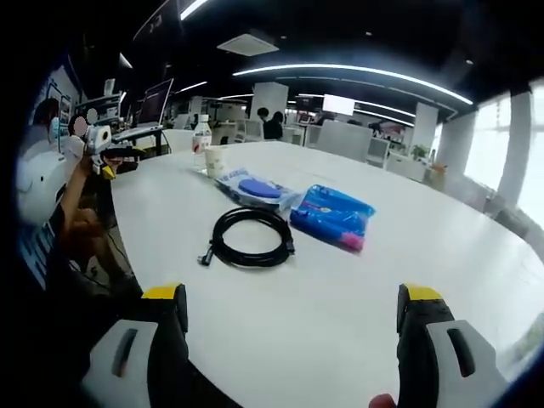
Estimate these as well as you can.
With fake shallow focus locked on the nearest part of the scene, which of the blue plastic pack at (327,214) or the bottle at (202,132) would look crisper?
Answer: The blue plastic pack.
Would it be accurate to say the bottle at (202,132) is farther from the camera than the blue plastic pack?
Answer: Yes.
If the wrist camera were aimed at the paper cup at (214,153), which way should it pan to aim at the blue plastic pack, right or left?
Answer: Right.
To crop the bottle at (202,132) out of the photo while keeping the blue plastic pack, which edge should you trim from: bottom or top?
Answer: Top.
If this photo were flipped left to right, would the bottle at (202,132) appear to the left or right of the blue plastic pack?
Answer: Right.
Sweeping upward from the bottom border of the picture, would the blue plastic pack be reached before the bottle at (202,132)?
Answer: Yes.
